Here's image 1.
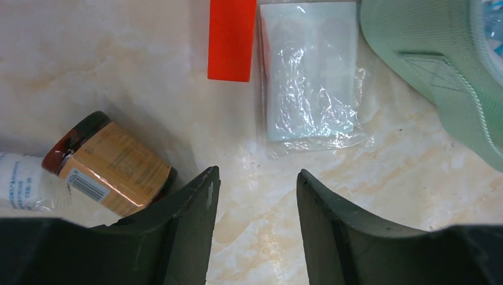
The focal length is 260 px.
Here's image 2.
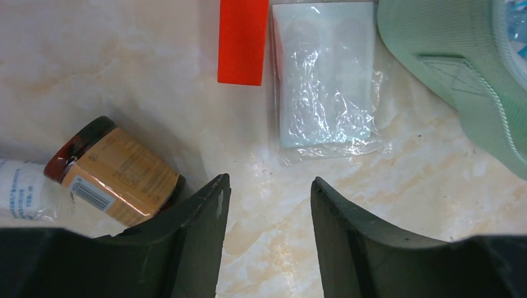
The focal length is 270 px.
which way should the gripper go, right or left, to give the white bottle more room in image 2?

right

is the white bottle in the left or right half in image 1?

left

